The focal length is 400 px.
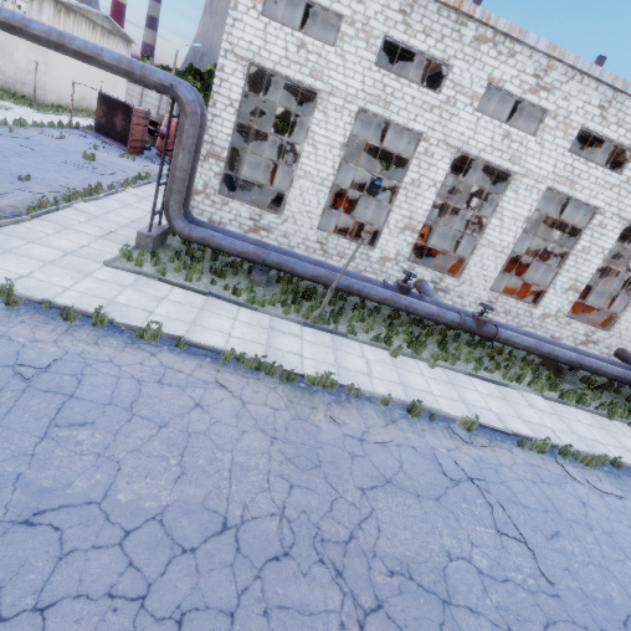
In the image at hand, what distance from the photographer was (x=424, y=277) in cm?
1910

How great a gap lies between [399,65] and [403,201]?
1393 centimetres

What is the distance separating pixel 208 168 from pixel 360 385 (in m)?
11.7

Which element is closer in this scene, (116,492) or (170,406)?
(116,492)

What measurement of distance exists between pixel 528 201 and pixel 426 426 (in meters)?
13.2

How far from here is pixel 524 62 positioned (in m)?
15.7

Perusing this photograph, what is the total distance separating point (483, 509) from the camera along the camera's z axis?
7.66m

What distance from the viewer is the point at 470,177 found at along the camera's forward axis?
33998 millimetres

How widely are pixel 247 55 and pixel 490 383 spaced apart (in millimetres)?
14979

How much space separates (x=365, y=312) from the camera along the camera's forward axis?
1583cm

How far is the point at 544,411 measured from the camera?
1306 centimetres

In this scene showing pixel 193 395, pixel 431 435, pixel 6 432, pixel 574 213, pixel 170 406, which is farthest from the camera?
pixel 574 213

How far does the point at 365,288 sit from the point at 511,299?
9.47 meters

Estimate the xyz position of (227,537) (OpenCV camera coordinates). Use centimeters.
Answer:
(-120, 306, 538)

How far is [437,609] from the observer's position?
5455 mm

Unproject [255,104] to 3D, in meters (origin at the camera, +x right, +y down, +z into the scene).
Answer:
(-4.01, -14.01, 27.08)

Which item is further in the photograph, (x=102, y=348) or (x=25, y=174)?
(x=25, y=174)

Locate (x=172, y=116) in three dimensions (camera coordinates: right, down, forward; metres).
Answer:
(-4.38, -6.06, 12.39)

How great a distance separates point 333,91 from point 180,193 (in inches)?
298

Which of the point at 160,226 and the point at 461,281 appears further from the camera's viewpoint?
the point at 461,281

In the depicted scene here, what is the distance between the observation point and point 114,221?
49.9 ft

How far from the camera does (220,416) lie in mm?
7505

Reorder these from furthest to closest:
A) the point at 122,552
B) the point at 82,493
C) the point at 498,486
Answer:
the point at 498,486 > the point at 82,493 > the point at 122,552
